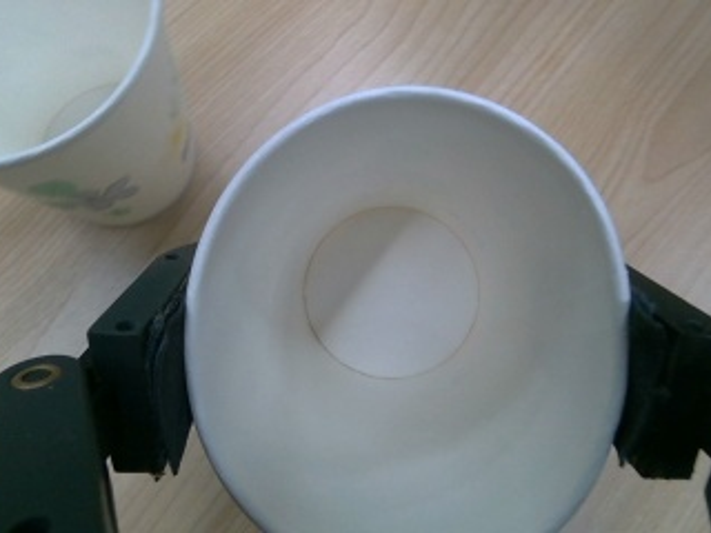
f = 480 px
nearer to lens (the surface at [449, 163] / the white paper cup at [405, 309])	The surface at [449, 163]
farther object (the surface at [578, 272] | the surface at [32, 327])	The surface at [32, 327]
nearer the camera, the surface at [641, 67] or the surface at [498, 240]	The surface at [498, 240]
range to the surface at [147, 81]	99 millimeters
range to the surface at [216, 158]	174 millimeters
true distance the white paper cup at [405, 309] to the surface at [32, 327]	125 millimeters
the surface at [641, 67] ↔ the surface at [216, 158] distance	172 millimeters
